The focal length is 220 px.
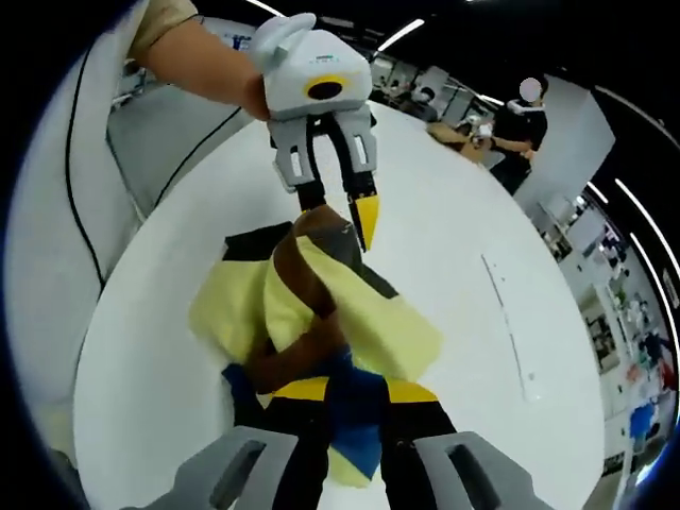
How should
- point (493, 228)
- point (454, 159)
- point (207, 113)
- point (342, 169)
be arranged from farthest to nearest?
point (454, 159), point (493, 228), point (207, 113), point (342, 169)

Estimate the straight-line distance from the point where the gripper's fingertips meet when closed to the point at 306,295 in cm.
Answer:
5.8

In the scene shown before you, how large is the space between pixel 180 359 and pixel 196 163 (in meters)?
0.372

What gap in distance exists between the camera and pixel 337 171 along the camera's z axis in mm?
402

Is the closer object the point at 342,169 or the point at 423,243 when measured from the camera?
the point at 342,169

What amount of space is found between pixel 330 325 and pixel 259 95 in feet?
0.649

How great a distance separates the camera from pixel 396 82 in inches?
142.85

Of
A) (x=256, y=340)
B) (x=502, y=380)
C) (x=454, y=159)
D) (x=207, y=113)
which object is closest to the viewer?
(x=256, y=340)

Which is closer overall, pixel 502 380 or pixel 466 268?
pixel 502 380

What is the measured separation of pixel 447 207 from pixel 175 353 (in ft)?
1.781

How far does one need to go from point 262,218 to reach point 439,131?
4.023 feet

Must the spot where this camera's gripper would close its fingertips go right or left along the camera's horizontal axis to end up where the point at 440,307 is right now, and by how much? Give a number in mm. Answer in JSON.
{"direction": "right", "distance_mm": 104}

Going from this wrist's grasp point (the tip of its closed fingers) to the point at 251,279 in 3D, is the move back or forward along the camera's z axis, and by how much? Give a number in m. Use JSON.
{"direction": "forward", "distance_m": 0.042}

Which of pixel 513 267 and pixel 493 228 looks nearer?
pixel 513 267

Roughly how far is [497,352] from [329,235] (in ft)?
0.943

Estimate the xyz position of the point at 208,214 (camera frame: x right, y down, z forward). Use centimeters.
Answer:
(-18.4, -7.5, 24.3)

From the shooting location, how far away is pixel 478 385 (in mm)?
222

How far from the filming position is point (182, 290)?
177 mm

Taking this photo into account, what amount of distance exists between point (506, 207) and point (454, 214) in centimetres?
48.4

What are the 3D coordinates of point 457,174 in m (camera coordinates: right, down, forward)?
(0.381, -0.350, 0.696)

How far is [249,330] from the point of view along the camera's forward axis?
0.157 metres

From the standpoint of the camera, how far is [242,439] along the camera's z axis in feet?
0.164

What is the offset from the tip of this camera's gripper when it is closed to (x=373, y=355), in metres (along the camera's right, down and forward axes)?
(0.003, -0.002, 0.008)

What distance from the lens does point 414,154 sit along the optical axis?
652mm

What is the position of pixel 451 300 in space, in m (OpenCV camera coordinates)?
(0.138, 0.039, 0.291)

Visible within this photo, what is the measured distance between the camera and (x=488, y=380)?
0.751 ft

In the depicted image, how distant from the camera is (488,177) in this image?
37.00 inches
